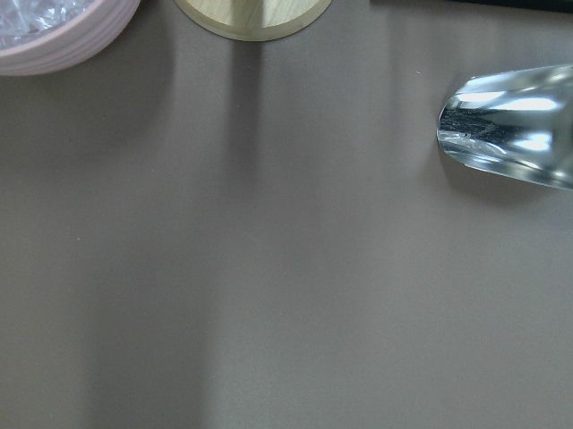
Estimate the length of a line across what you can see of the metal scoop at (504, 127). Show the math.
Actual span ~ 7.9 cm
Opposite edges: (504, 72), (504, 176)
Span in pixels = 176 - 72 = 104 px
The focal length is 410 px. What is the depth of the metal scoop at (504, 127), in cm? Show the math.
Depth = focal length * actual span / span in pixels = 410 * 7.9 / 104 = 31.1 cm
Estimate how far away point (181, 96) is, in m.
0.32
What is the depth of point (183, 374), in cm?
30.8
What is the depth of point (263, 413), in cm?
30.9
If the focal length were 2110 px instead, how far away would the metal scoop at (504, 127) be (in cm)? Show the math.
Depth = focal length * actual span / span in pixels = 2110 * 7.9 / 104 = 160.3 cm
